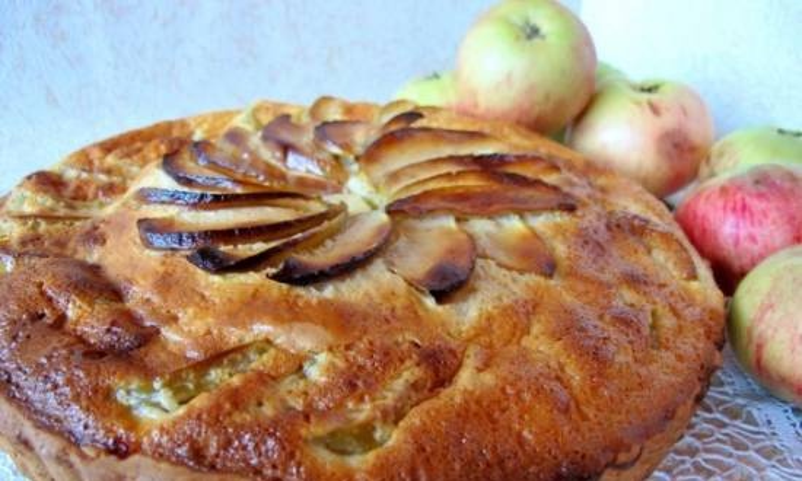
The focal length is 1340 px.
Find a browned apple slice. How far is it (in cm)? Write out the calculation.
Location: (225, 229)
Endpoints: (140, 236), (344, 207)
Span in the image = sqrt((344 - 140)^2 + (236 - 207)^2) = 206 px
True span ≈ 6.4 cm
Distance = focal length * true span / span in the image = 1340 * 6.4 / 206 = 41.6 cm
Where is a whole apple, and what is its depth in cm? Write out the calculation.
Location: (646, 133)
Endpoints: (576, 121), (710, 143)
Span in the image = sqrt((710 - 576)^2 + (143 - 121)^2) = 136 px
True span ≈ 5.6 cm
Distance = focal length * true span / span in the image = 1340 * 5.6 / 136 = 55.2 cm
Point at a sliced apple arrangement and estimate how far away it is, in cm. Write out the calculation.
Location: (315, 217)
Endpoints: (136, 196), (578, 200)
Span in the image = sqrt((578 - 136)^2 + (200 - 196)^2) = 442 px
True span ≈ 14.7 cm
Distance = focal length * true span / span in the image = 1340 * 14.7 / 442 = 44.6 cm
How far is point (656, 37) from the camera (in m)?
0.70
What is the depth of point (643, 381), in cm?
40.5
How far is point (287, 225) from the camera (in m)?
0.42
